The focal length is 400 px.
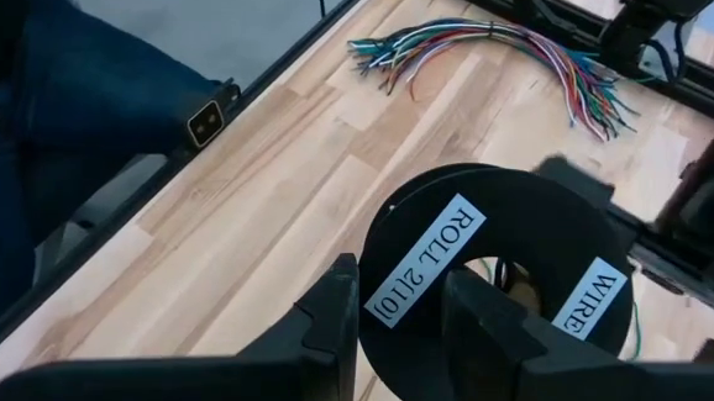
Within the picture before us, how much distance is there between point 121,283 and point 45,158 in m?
0.519

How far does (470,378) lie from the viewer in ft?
0.248

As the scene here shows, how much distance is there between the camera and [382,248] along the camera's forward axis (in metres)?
0.105

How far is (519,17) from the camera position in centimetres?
58.9

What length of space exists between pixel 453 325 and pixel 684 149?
0.602 metres

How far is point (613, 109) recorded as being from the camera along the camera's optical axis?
53.3 cm

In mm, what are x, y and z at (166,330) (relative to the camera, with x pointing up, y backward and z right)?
(-120, -368, -176)

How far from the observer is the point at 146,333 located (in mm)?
365

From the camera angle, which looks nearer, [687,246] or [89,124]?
[687,246]

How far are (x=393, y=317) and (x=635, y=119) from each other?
0.582 meters

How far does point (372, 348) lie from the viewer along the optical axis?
0.347 ft

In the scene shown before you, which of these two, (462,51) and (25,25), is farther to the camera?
(25,25)

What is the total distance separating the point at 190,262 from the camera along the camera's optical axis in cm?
40.0

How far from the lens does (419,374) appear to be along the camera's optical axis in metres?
0.107

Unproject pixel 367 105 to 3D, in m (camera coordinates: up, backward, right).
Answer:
(0.120, -0.510, 0.013)

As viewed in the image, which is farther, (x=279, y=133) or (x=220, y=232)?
(x=279, y=133)

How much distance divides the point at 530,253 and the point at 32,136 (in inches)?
33.65

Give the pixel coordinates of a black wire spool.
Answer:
[497,284]
